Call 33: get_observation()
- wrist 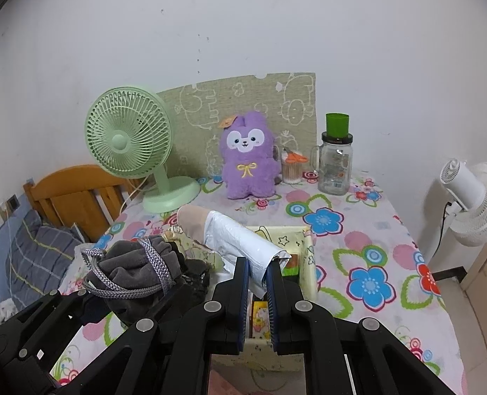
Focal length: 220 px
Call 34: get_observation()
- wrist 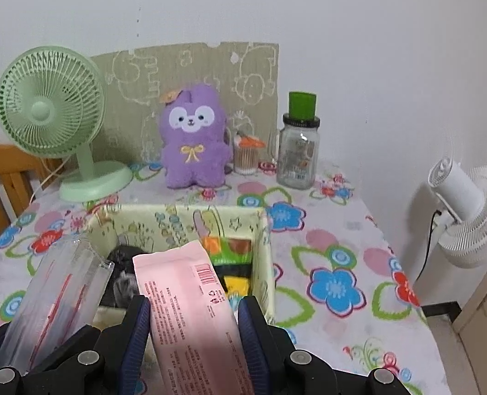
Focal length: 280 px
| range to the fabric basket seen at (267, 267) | 23 centimetres |
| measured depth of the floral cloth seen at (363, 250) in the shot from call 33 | 32 centimetres |
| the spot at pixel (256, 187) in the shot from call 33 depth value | 50 centimetres |
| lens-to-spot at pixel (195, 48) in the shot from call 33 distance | 47 centimetres |
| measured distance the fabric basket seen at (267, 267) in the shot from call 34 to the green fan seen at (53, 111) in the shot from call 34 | 41 centimetres |
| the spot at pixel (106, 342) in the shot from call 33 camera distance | 23 centimetres |
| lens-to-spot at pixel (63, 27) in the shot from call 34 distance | 48 centimetres |
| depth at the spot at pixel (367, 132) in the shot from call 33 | 53 centimetres |
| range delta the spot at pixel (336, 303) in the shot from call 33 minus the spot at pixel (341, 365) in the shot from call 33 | 21 centimetres |
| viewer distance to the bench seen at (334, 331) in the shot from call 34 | 28 centimetres |
